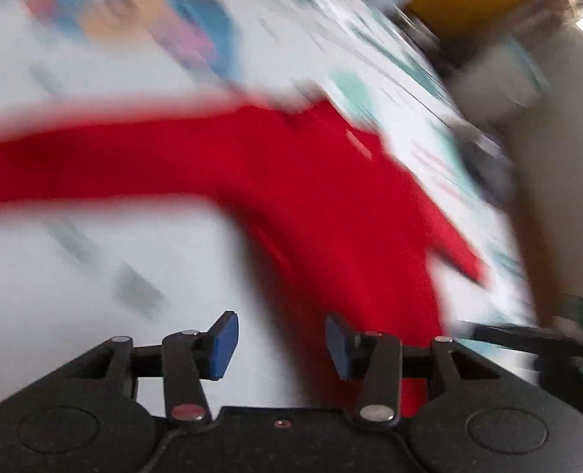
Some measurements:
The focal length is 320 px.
What is the distance between the camera and the surface at x=286, y=154?
28.4 cm
How far is the surface at x=155, y=235 located from the surface at x=342, y=201?
18.0 cm
please estimate depth for the surface at x=319, y=75
42.9 cm
